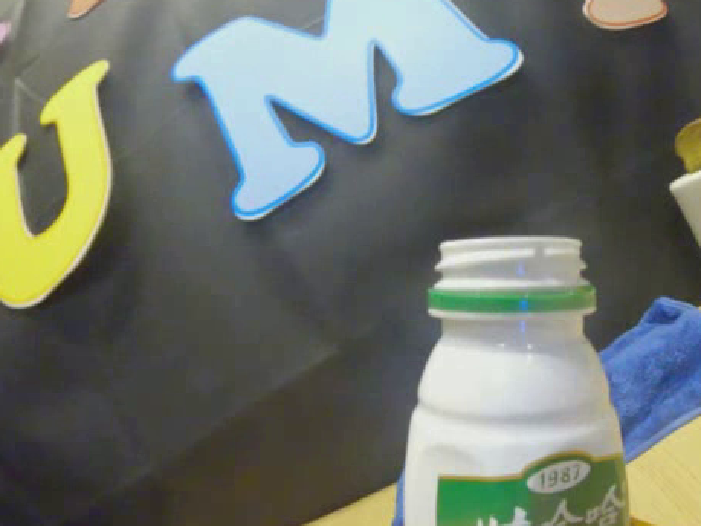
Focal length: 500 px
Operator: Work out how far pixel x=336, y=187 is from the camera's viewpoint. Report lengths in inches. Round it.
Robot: 22 inches
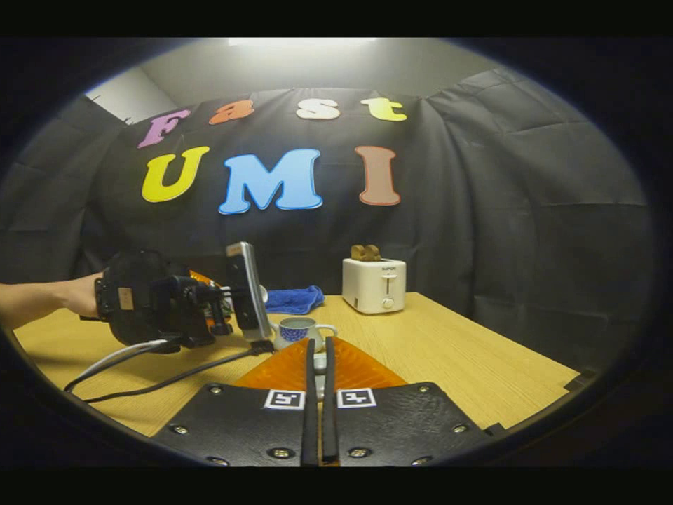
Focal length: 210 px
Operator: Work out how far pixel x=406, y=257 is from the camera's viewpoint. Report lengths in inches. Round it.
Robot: 29 inches
